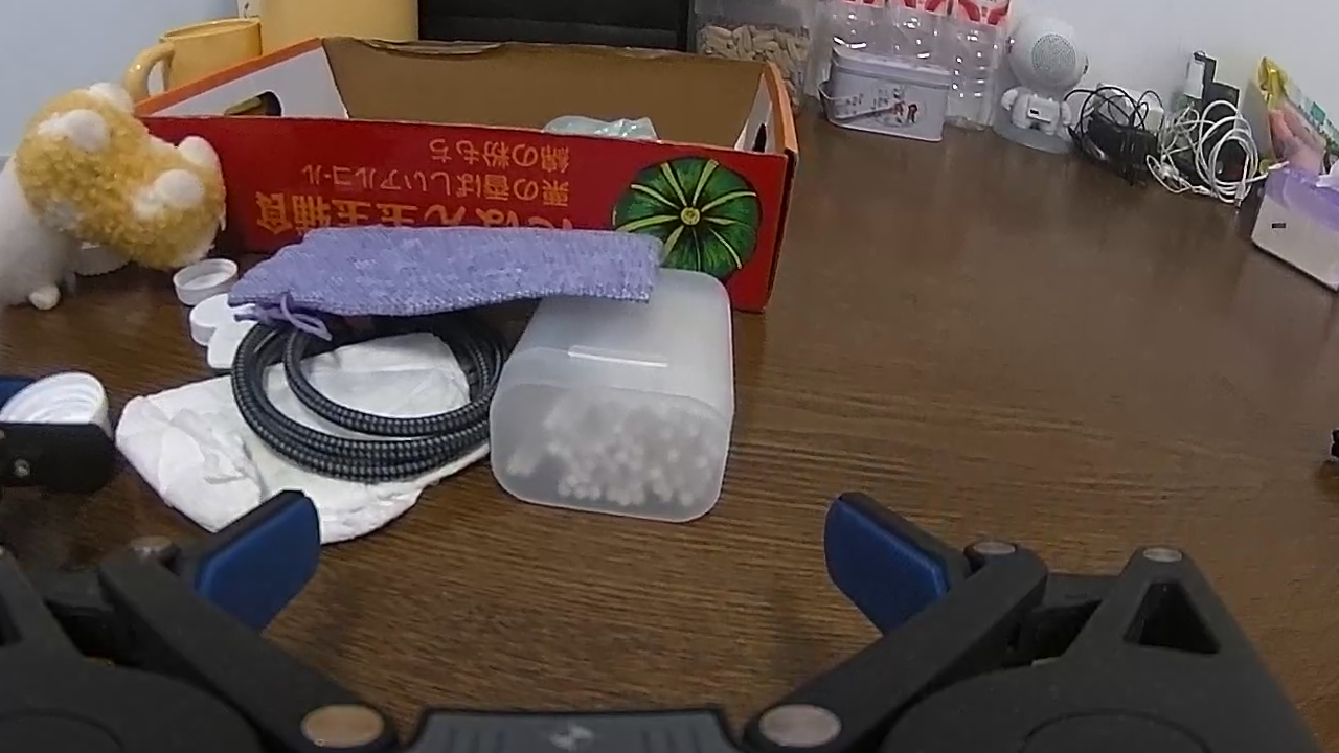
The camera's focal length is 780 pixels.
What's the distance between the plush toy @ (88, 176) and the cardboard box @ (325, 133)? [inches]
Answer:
4.2 in.
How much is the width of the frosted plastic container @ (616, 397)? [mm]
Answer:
61 mm.
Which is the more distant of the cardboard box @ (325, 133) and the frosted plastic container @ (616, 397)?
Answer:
The cardboard box.
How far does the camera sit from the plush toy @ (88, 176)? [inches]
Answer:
10.7 in.
